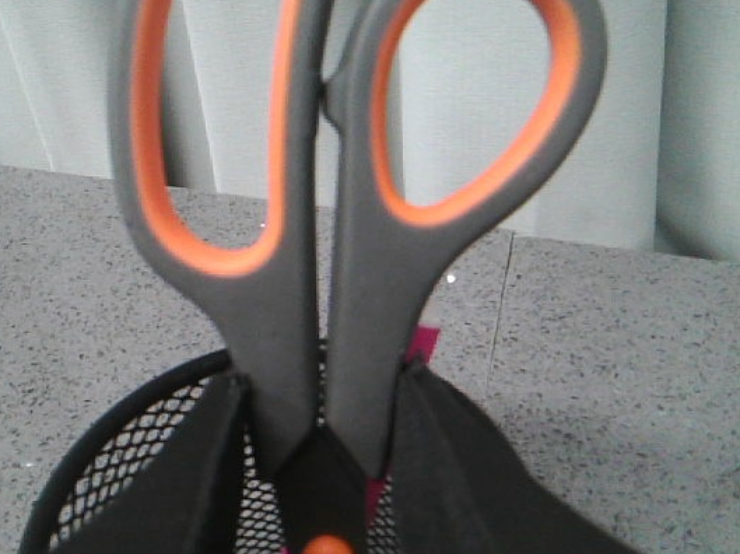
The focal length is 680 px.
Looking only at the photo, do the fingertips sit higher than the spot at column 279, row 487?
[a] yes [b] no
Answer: a
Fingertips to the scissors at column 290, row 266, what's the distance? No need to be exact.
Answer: 3 cm
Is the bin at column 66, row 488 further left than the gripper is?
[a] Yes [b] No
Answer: a
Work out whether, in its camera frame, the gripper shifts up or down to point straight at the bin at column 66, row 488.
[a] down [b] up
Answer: a
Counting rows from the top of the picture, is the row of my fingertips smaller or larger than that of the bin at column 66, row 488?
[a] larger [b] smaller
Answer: b
